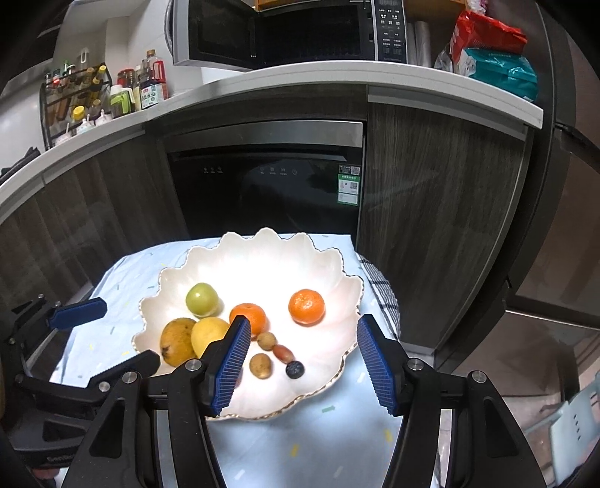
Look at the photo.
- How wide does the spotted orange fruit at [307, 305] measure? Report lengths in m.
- Close to 0.045 metres.
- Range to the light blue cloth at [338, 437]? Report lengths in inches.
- The depth is 7.1 inches.
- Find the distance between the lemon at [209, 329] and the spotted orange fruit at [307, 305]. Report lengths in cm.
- About 11.8 centimetres apart.
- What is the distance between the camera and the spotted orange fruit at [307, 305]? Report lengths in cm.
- I'd estimate 27.6 centimetres.
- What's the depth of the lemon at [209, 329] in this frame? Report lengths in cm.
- Around 23.0 centimetres.
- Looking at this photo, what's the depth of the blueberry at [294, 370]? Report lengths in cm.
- About 22.9 centimetres from the camera.
